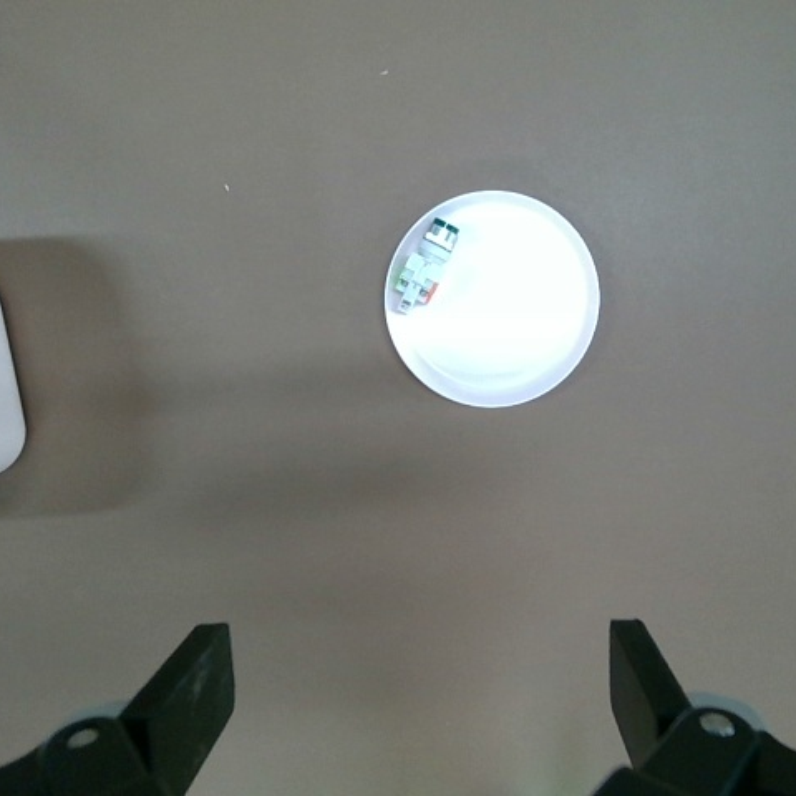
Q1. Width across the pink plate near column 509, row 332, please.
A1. 18.5 centimeters

